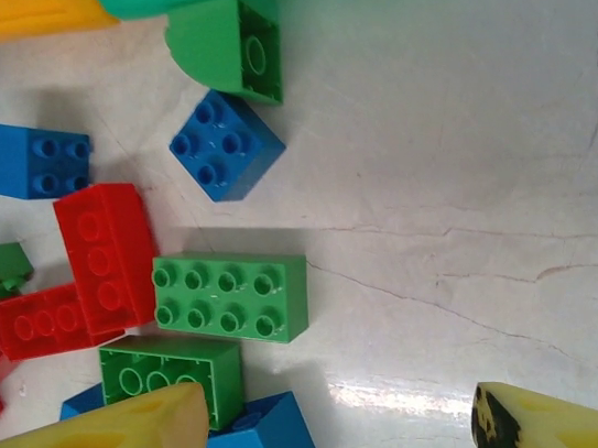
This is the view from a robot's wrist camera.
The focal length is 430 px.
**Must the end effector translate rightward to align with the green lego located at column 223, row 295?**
no

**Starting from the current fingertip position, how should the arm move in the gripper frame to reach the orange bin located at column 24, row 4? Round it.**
12 cm to the left, 8 cm up and 12 cm forward in the gripper frame.

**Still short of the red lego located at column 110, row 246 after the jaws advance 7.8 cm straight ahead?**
yes

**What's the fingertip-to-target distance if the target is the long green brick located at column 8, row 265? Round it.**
I estimate 22 cm.

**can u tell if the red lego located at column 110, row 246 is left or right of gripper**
Hmm, left.

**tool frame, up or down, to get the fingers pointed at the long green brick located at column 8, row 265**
In the gripper's own frame, the vertical direction toward the long green brick located at column 8, row 265 is down.

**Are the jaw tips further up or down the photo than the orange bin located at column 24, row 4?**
In the photo, the jaw tips appear further down.

